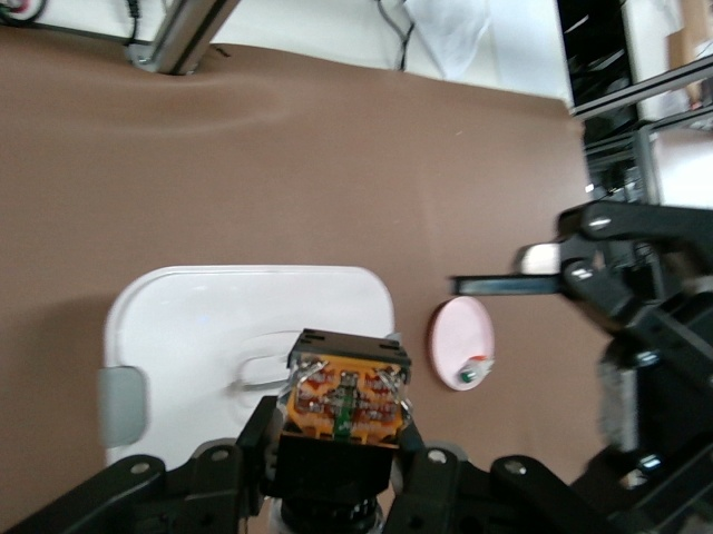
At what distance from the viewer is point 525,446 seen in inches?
38.65

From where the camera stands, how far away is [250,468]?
0.120 metres

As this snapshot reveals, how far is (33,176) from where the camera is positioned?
18.25 inches

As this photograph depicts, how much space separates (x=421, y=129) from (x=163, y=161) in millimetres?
510

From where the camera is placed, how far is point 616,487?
7.89 inches

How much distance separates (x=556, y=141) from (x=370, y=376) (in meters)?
1.291

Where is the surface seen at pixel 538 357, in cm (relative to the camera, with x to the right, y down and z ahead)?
(43.6, 21.0, 105.0)

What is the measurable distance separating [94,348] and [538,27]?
133.0 cm

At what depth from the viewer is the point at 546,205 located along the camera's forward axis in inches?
45.22

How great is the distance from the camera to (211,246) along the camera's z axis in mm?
578

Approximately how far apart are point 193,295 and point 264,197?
0.262 meters

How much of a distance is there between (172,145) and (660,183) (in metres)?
1.838

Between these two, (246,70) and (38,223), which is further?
(246,70)

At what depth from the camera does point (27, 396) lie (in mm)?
444

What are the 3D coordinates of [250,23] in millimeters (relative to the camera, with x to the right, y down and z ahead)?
(-166, -376, 648)

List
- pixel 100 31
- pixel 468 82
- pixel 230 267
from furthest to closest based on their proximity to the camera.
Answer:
pixel 468 82, pixel 100 31, pixel 230 267

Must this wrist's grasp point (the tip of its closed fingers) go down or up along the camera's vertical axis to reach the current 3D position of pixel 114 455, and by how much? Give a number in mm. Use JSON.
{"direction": "down", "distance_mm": 92}

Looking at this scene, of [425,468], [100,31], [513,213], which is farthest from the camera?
[513,213]

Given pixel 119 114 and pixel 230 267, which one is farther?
pixel 119 114

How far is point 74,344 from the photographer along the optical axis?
47.3 centimetres

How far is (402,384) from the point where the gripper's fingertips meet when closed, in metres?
0.055

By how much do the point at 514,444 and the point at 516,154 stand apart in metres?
0.693

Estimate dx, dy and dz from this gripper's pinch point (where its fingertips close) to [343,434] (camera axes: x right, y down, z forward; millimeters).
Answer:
(6, -18, -47)

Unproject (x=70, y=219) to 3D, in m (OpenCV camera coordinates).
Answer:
(-0.325, -0.059, 0.481)

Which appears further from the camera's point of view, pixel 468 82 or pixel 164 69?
pixel 468 82

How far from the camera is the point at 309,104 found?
698 mm

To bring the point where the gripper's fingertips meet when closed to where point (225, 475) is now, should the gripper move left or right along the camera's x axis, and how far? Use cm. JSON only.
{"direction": "left", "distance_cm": 2.3}
